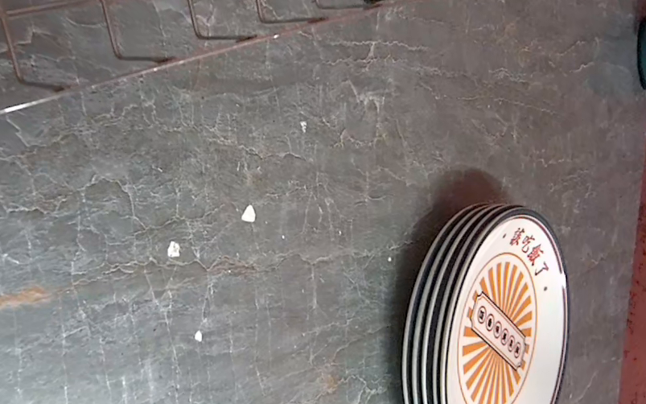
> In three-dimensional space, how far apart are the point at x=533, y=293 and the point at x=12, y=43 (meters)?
0.407 meters.
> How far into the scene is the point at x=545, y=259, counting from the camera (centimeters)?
46.0 centimeters.
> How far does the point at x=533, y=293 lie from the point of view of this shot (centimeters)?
46.3 centimeters.
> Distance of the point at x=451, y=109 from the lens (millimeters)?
421 millimeters.
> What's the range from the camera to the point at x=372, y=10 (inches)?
13.6 inches.
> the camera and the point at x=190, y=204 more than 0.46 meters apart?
No.
